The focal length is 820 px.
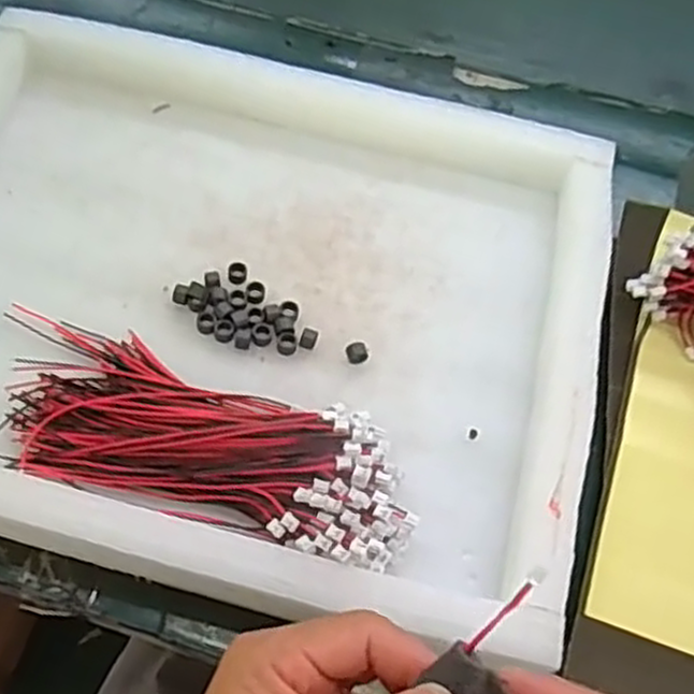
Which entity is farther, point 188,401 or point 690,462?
point 690,462

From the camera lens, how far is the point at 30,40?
461 millimetres

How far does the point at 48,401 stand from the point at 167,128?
186 millimetres

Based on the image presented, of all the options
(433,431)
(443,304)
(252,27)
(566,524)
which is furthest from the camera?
(252,27)

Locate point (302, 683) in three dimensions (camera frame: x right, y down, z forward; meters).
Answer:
(-0.015, 0.108, 0.258)

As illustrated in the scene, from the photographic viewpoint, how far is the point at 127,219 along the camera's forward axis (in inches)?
17.18

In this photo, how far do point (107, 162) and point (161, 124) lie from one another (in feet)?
0.136

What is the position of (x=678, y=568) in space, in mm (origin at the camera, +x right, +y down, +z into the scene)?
(151, 103, 392)

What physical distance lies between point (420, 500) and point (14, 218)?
0.252 meters

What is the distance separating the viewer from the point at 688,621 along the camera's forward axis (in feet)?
1.240

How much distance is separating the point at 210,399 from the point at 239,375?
0.077 ft

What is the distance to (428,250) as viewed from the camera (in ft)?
1.471

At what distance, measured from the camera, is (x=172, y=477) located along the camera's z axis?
355 mm

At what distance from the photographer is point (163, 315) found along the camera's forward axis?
0.410 m

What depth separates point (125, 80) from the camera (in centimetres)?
47.3

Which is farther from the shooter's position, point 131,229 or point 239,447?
point 131,229

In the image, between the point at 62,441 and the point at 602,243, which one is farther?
the point at 602,243

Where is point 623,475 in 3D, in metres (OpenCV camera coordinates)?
(0.130, 0.062, 0.406)

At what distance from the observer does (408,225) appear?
45.5 centimetres

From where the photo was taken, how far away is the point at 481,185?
473mm

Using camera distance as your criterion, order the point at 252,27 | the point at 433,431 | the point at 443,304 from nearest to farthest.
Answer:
the point at 433,431, the point at 443,304, the point at 252,27

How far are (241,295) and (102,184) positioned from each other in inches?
4.13

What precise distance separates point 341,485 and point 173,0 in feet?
1.188
